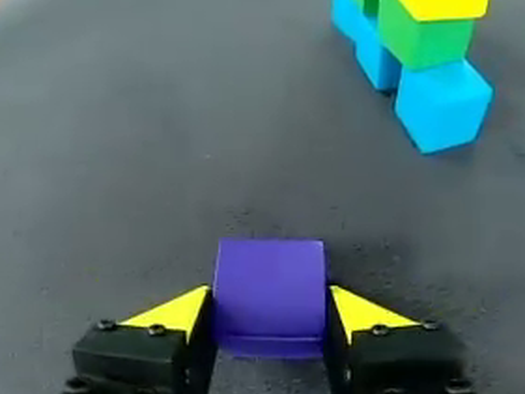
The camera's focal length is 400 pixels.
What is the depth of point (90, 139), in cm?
18.2
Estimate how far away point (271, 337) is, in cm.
8.8
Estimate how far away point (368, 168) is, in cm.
16.0
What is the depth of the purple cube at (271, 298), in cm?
9.7
